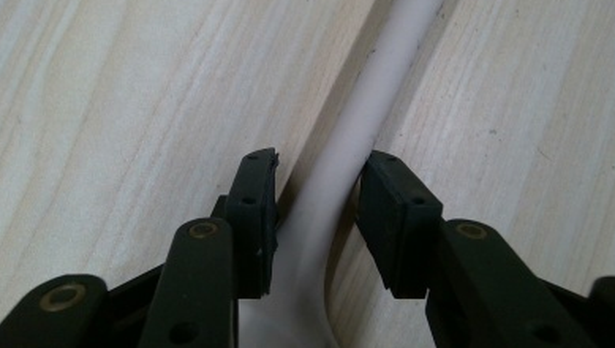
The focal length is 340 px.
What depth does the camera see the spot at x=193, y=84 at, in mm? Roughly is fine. Close to 114 mm.
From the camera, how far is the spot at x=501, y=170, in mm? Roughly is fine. Around 116 mm.
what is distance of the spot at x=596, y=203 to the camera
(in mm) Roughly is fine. 116 mm or so.
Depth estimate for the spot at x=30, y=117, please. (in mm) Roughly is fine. Close to 111 mm.
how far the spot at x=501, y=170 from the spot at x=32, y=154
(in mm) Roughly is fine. Around 155 mm, point to point.
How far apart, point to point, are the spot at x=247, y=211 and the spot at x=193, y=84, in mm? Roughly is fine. Looks like 61 mm.
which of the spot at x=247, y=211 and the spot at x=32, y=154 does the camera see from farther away It would be the spot at x=32, y=154.
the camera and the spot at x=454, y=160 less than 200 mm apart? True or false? True.
